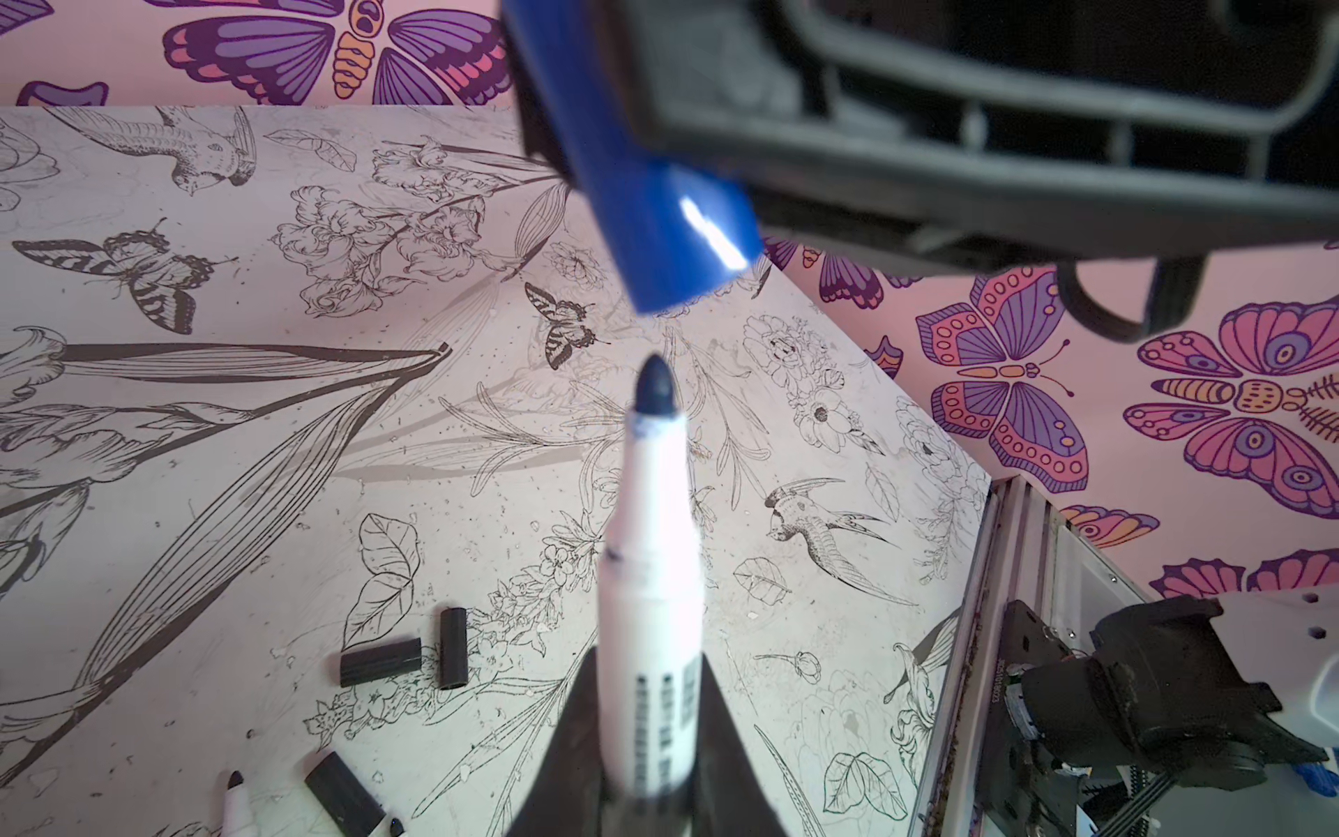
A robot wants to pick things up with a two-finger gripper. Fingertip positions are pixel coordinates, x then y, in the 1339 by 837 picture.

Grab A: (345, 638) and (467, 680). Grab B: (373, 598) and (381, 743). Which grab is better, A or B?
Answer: B

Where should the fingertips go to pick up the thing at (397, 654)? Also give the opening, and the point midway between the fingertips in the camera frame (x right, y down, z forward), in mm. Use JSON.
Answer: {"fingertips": [[378, 704], [387, 630]], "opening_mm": 31, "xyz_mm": [-126, 117, 229]}

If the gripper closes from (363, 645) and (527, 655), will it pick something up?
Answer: No

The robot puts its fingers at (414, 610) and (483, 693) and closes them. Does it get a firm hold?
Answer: No

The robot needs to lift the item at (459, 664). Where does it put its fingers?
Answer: [[448, 577], [455, 736]]

